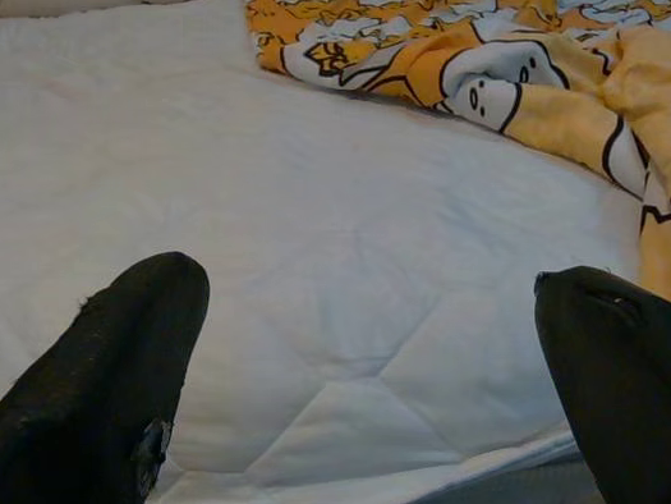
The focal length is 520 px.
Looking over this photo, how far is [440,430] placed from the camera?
0.358 metres

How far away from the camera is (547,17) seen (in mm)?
898

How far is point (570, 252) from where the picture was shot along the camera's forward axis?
0.420 metres

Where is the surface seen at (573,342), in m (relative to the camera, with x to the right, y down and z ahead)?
(0.040, 0.015, 0.088)

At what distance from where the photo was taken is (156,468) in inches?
3.08

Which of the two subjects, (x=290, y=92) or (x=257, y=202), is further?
(x=290, y=92)

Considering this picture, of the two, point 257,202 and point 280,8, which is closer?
point 257,202

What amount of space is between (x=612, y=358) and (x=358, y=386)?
29.6 cm

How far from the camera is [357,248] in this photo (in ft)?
1.436

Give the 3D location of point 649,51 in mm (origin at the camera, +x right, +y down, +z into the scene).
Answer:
(336, -214, 554)

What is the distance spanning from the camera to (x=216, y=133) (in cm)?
62.3

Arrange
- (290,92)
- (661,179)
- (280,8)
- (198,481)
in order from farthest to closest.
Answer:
(280,8) → (290,92) → (661,179) → (198,481)

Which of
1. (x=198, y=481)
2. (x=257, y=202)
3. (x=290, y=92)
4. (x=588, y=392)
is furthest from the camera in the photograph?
(x=290, y=92)

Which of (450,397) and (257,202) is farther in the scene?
(257,202)

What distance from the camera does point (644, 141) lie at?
1.486 ft

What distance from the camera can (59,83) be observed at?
2.635 ft

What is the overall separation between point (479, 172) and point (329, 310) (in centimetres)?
23.0

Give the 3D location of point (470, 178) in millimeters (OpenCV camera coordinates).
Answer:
(132, -71, 508)

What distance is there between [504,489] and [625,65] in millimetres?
450

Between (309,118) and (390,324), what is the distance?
343 mm

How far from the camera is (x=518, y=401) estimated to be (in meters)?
0.362

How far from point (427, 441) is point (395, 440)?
2.2 cm

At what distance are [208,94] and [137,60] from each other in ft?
0.764
